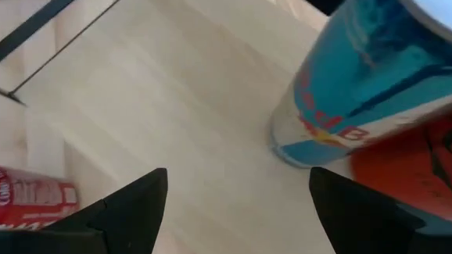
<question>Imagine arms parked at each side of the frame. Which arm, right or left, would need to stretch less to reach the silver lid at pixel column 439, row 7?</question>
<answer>Right</answer>
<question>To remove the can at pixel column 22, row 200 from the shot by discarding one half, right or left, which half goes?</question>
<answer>Left</answer>
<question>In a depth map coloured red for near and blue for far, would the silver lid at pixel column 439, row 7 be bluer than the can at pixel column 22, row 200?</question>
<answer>No</answer>
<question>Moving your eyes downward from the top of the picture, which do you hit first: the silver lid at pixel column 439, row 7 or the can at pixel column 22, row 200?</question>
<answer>The silver lid</answer>
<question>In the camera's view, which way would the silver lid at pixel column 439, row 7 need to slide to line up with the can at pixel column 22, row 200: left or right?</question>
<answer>Left</answer>
